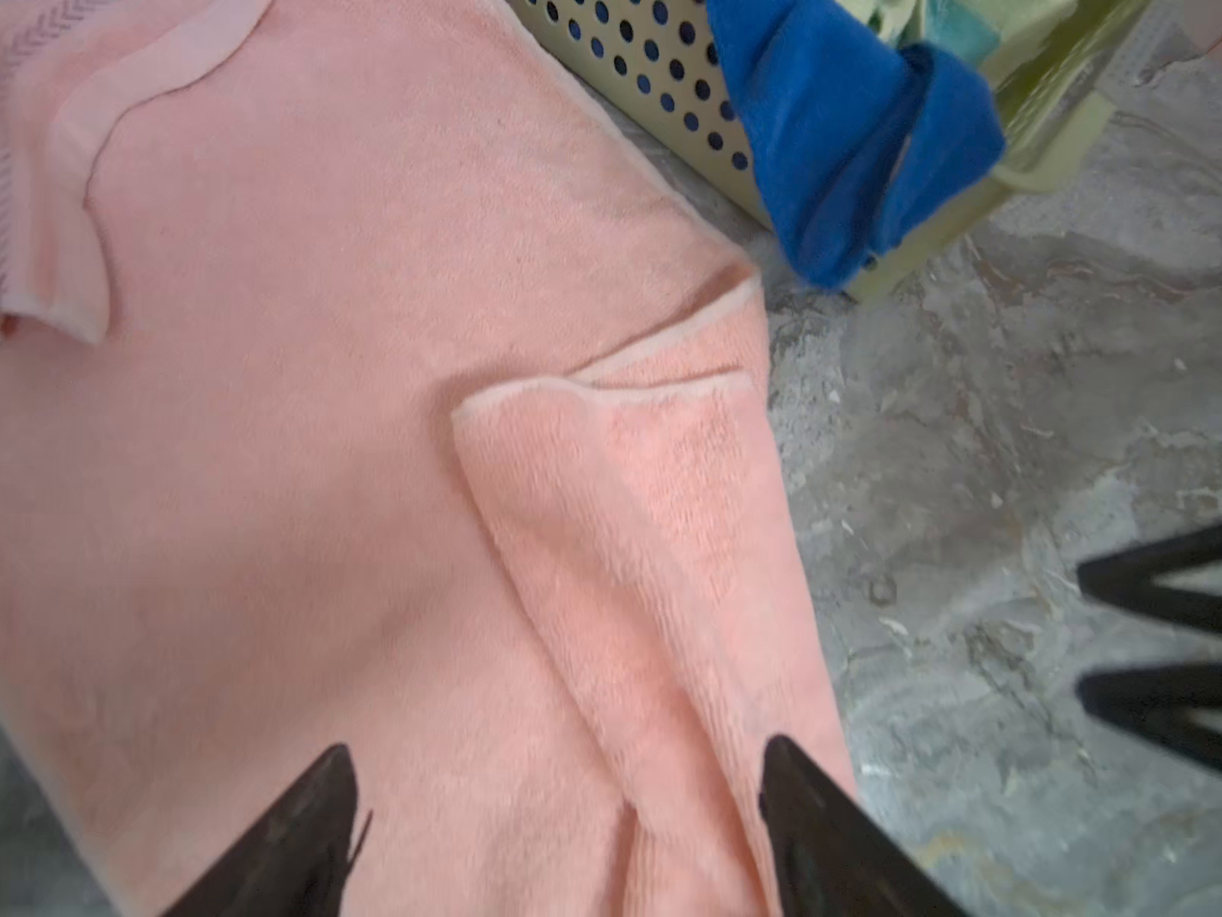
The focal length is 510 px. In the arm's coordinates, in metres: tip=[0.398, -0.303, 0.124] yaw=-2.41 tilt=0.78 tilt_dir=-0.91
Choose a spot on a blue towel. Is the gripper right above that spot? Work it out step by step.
Blue towel: at (855, 135)
Going straight down, the gripper lands at: (535, 707)
Gap right in the picture ≈ 0.109 m
Gap up in the picture ≈ 0.178 m
Picture right, in the arm's axes = (cos(yaw), sin(yaw)) = (cos(-2.41), sin(-2.41)) = (-0.744, -0.668)
Picture up, in the arm's axes = (-sin(yaw), cos(yaw)) = (0.668, -0.744)
Move = gap right * picture right + gap up * picture up = 0.109 * (-0.744, -0.668) + 0.178 * (0.668, -0.744) = (0.038, -0.205) m
Target = tip + move = (0.398, -0.303) + (0.038, -0.205) = (0.436, -0.508) m
Distance to move = sqrt(0.038^2 + (-0.205)^2) = 0.208 m
Lined up (within 0.02 m)? 0.208 >= 0.02, so no
